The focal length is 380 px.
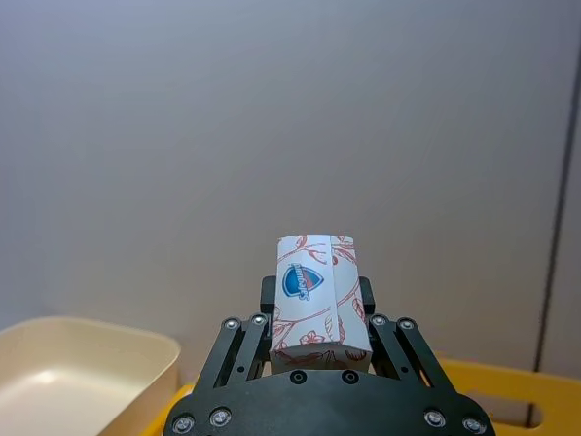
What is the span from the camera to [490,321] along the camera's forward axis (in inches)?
14.98

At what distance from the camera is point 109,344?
0.513 metres

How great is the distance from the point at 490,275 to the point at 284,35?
31.8 centimetres

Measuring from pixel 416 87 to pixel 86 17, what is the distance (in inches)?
15.30

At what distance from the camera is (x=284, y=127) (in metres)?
0.405

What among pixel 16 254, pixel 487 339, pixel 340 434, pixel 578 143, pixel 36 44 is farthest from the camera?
pixel 16 254

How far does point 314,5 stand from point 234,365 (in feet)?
1.171

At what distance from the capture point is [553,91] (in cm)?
33.2

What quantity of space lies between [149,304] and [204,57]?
31.2 centimetres

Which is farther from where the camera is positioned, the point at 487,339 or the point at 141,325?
the point at 141,325

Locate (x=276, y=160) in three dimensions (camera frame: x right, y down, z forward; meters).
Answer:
(-0.015, -0.063, 0.413)

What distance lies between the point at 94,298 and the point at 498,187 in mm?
512

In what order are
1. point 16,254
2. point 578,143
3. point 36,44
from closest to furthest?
point 578,143
point 36,44
point 16,254

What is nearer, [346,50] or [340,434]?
[340,434]

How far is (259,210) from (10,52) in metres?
0.391

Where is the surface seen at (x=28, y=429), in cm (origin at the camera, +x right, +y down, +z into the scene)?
(-29.9, 24.2, 43.7)

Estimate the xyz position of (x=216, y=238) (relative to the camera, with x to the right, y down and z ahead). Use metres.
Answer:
(-0.087, 0.025, 0.451)

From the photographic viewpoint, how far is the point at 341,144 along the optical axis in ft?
1.285

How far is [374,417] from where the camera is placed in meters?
0.108

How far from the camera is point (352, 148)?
15.31 inches

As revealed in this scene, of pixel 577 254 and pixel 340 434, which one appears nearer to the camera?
pixel 340 434

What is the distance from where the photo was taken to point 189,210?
1.492 ft

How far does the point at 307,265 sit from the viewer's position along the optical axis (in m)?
0.157
